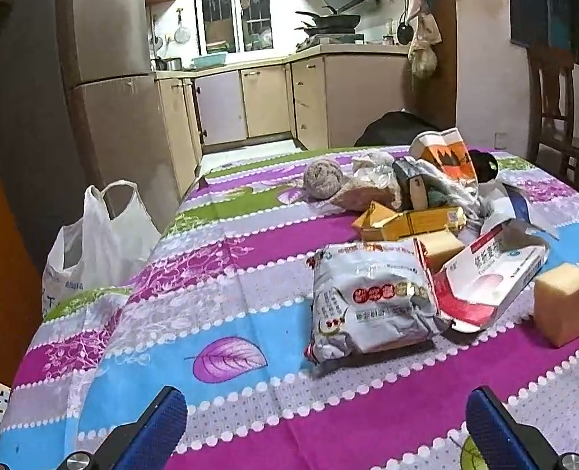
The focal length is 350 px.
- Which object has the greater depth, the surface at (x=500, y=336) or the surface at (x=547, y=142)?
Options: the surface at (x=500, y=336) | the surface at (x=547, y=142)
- the surface at (x=547, y=142)
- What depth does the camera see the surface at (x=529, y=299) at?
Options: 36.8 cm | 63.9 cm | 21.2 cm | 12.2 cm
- 21.2 cm
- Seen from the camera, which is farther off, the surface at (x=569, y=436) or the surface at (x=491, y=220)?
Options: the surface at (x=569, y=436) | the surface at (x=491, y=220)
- the surface at (x=491, y=220)
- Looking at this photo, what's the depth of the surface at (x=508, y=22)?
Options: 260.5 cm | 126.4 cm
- 126.4 cm
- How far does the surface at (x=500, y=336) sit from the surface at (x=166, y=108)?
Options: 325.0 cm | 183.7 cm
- 183.7 cm
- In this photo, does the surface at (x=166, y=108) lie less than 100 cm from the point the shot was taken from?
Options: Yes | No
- No
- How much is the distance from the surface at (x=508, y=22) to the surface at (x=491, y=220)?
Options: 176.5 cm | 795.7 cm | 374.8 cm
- 176.5 cm
